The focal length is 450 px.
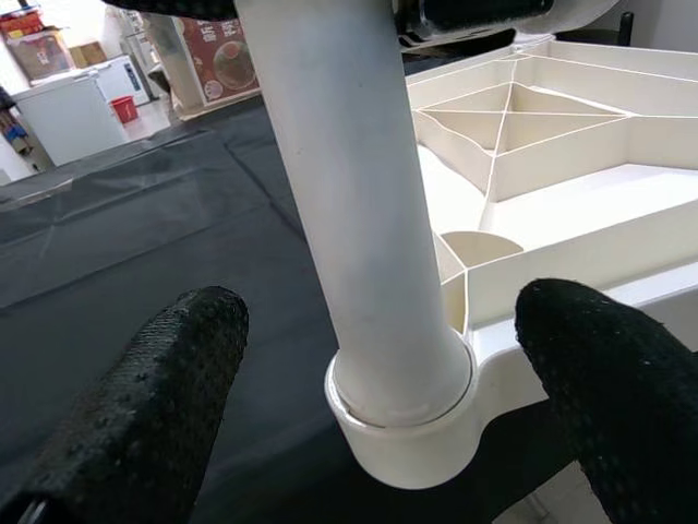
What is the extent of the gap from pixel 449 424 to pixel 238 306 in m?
0.084

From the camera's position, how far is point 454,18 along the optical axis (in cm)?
7.8

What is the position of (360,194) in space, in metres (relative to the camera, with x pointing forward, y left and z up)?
(0.104, -0.002, 0.016)

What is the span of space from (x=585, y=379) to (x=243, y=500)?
153 mm

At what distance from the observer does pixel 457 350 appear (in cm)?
14.6

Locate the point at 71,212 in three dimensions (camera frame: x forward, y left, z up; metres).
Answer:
(0.513, 0.326, 0.057)

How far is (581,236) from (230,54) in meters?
0.680

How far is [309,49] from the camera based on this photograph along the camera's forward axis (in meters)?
0.089

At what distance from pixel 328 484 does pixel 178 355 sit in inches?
5.05

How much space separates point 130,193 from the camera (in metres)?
0.518

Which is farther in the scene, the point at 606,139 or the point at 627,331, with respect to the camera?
the point at 606,139

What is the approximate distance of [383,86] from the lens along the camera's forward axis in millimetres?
97

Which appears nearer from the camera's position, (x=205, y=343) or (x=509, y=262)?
(x=205, y=343)

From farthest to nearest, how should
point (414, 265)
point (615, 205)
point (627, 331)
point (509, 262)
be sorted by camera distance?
point (615, 205) > point (509, 262) > point (414, 265) > point (627, 331)

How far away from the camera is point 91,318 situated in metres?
0.328

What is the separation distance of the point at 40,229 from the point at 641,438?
22.78 inches

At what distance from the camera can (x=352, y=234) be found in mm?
109

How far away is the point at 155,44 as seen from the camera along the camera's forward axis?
695 mm

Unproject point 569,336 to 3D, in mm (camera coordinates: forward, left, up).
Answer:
(80, -39, -14)

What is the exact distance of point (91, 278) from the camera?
0.376 m

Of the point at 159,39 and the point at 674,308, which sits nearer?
the point at 674,308

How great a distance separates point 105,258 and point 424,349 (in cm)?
36.3

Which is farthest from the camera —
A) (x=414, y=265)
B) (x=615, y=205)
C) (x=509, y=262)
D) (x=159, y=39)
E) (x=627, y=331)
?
(x=159, y=39)
